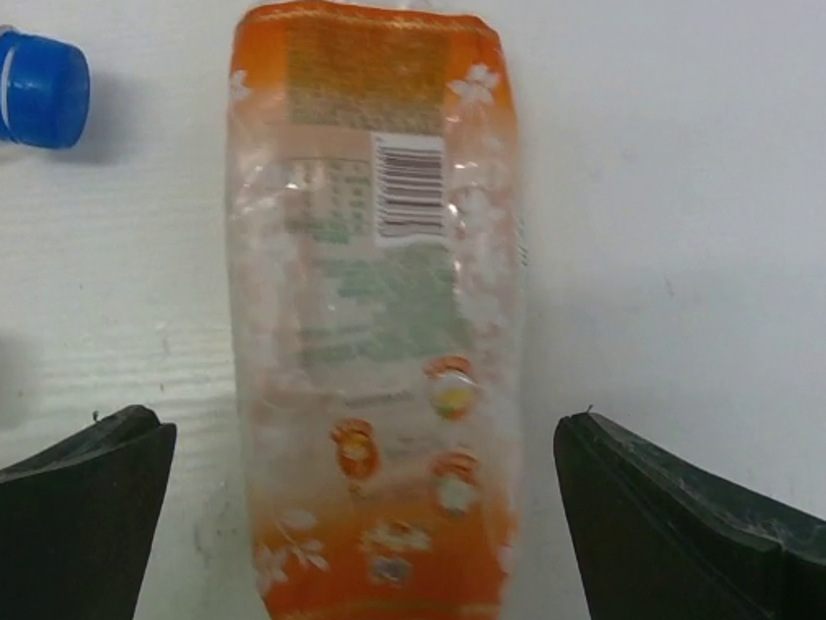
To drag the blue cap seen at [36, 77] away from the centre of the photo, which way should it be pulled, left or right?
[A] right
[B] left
B
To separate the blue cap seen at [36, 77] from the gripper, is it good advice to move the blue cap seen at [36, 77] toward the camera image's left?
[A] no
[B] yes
B
